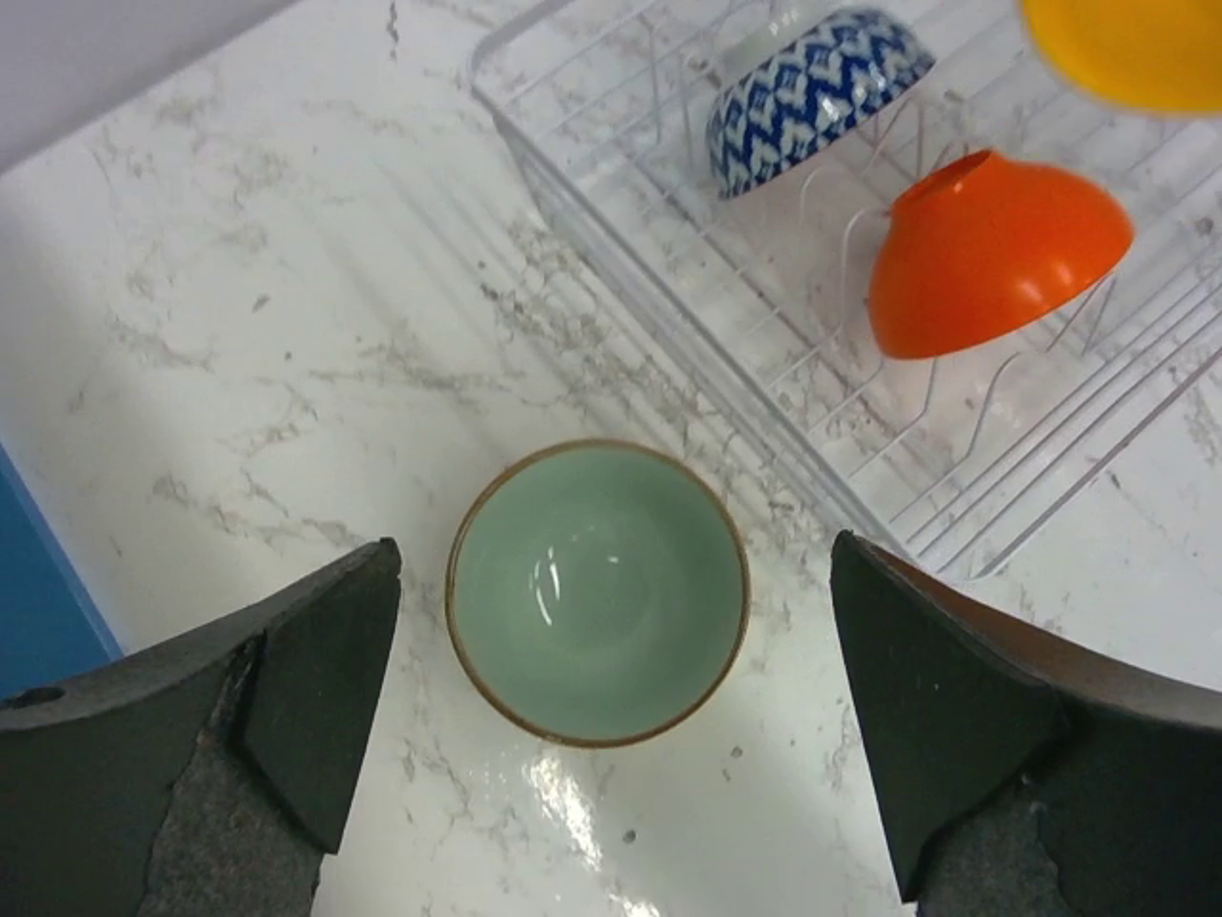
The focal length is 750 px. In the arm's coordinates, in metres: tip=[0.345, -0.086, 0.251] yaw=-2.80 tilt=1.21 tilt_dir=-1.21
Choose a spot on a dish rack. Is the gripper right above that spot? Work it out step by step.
Dish rack: pixel (944, 457)
Spot straight below the gripper: (641, 641)
Error right in the image ≈ 0.160 m
Error up in the image ≈ 0.098 m
Image right, in the arm's axes = (cos(yaw), sin(yaw)) = (cos(-2.80), sin(-2.80)) = (-0.942, -0.335)
Image up, in the arm's axes = (-sin(yaw), cos(yaw)) = (0.335, -0.942)
Move = error right * image right + error up * image up = 0.160 * (-0.942, -0.335) + 0.098 * (0.335, -0.942) = (-0.118, -0.146) m
New position = tip + move = (0.345, -0.086) + (-0.118, -0.146) = (0.227, -0.232) m
Length of the move = sqrt((-0.118)^2 + (-0.146)^2) = 0.188 m
Lined up (within 0.02 m)? 0.188 >= 0.02, so no
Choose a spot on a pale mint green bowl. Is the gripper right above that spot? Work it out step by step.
Pale mint green bowl: pixel (600, 587)
Spot straight below the gripper: (641, 641)
Error right in the image ≈ -0.019 m
Error up in the image ≈ 0.025 m
Image right, in the arm's axes = (cos(yaw), sin(yaw)) = (cos(-2.80), sin(-2.80)) = (-0.942, -0.335)
Image up, in the arm's axes = (-sin(yaw), cos(yaw)) = (0.335, -0.942)
Move = error right * image right + error up * image up = -0.019 * (-0.942, -0.335) + 0.025 * (0.335, -0.942) = (0.026, -0.017) m
New position = tip + move = (0.345, -0.086) + (0.026, -0.017) = (0.371, -0.103) m
Length of the move = sqrt(0.026^2 + (-0.017)^2) = 0.031 m
Lined up (within 0.02 m)? 0.031 >= 0.02, so no
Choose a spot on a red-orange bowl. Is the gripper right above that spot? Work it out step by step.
Red-orange bowl: pixel (995, 239)
Spot straight below the gripper: (641, 641)
Error right in the image ≈ 0.145 m
Error up in the image ≈ 0.147 m
Image right, in the arm's axes = (cos(yaw), sin(yaw)) = (cos(-2.80), sin(-2.80)) = (-0.942, -0.335)
Image up, in the arm's axes = (-sin(yaw), cos(yaw)) = (0.335, -0.942)
Move = error right * image right + error up * image up = 0.145 * (-0.942, -0.335) + 0.147 * (0.335, -0.942) = (-0.087, -0.187) m
New position = tip + move = (0.345, -0.086) + (-0.087, -0.187) = (0.258, -0.273) m
Length of the move = sqrt((-0.087)^2 + (-0.187)^2) = 0.206 m
Lined up (within 0.02 m)? 0.206 >= 0.02, so no
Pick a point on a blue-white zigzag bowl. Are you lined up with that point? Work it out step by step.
Blue-white zigzag bowl: pixel (783, 113)
Spot straight below the gripper: (641, 641)
Error right in the image ≈ 0.066 m
Error up in the image ≈ 0.216 m
Image right, in the arm's axes = (cos(yaw), sin(yaw)) = (cos(-2.80), sin(-2.80)) = (-0.942, -0.335)
Image up, in the arm's axes = (-sin(yaw), cos(yaw)) = (0.335, -0.942)
Move = error right * image right + error up * image up = 0.066 * (-0.942, -0.335) + 0.216 * (0.335, -0.942) = (0.010, -0.226) m
New position = tip + move = (0.345, -0.086) + (0.010, -0.226) = (0.355, -0.312) m
Length of the move = sqrt(0.010^2 + (-0.226)^2) = 0.226 m
Lined up (within 0.02 m)? 0.226 >= 0.02, so no
